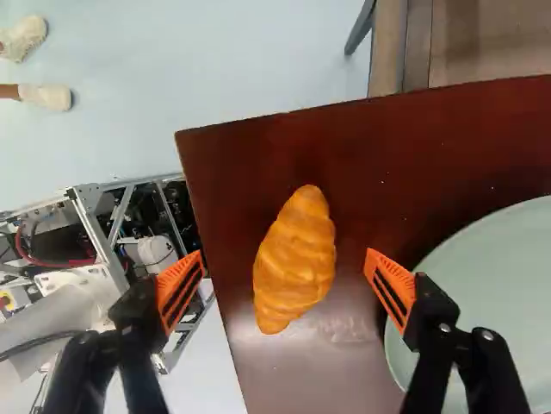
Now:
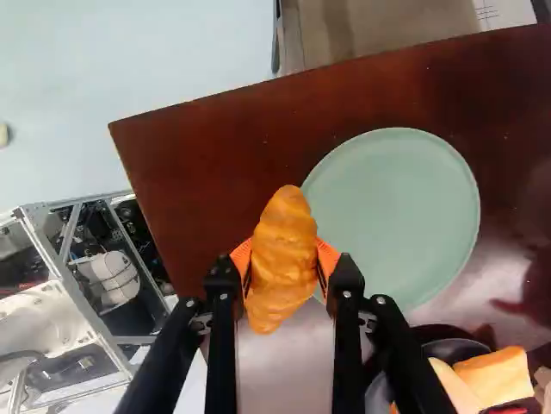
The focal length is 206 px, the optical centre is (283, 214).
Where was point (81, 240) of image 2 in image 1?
[130, 219]
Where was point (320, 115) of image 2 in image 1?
[481, 153]
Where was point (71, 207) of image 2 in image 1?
[123, 189]
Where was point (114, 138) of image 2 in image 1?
[179, 153]
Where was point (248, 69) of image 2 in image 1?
[318, 49]
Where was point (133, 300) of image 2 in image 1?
hidden
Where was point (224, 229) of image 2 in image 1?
hidden
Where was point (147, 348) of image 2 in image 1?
[179, 333]
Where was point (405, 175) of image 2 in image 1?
out of view
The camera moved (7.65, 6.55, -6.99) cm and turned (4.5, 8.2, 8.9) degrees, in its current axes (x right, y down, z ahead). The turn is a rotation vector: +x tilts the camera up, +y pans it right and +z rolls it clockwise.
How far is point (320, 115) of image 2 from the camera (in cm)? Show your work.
In image 1: (481, 153)
Lens distortion: small
Corrected for the turn = (481, 153) rotated by (-4.5, -8.2, -8.9) degrees = (419, 152)
Shift in x = 419 − 320 = 99 px
Pixels from centre = 419 − 283 = 136 px
Depth = (focal length × move right − pixels from centre × move ahead) ÷ shift = (206 × 7.65 − 136 × (-6.99)) ÷ 99 = (1575.9 − (-950.64)) ÷ 99 = 2526.54 ÷ 99 = 25.5 cm
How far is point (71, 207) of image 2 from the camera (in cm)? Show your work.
In image 1: (123, 189)
Lens distortion: too large to triangulate
Depth by eye ≈ 56.3 cm
